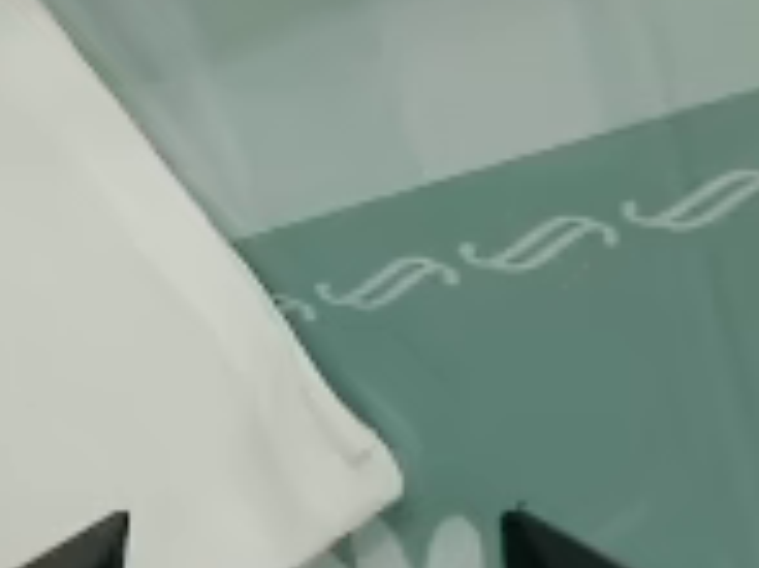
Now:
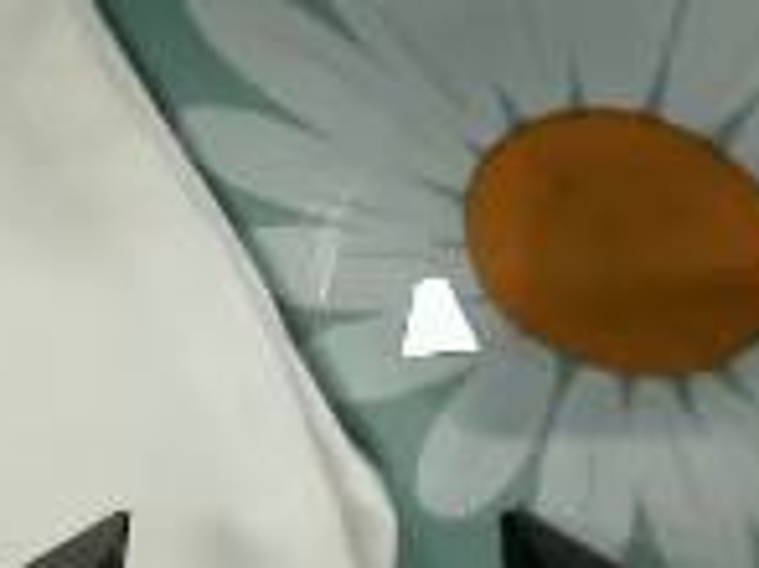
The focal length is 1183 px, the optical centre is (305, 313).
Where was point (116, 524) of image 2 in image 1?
on the gripper
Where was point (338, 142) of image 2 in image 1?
out of view
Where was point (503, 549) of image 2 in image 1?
on the gripper
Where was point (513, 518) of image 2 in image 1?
on the gripper
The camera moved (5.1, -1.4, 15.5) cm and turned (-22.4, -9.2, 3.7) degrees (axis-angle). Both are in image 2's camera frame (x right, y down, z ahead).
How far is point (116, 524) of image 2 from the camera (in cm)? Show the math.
Same point in image 1: it moves with the camera, so can't triangulate
Depth ~ 18.8 cm
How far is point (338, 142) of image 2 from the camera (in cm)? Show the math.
Same point in image 1: out of view, so can't triangulate
Depth ~ 15.9 cm
